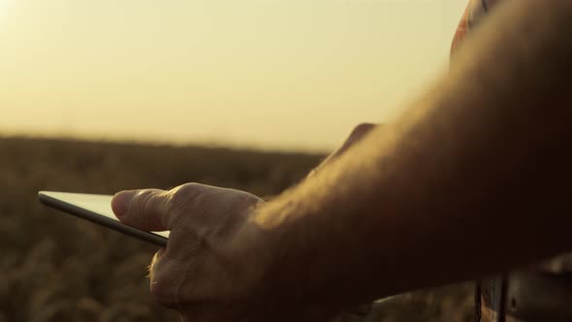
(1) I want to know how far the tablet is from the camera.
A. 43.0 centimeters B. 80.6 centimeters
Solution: B. 80.6 centimeters
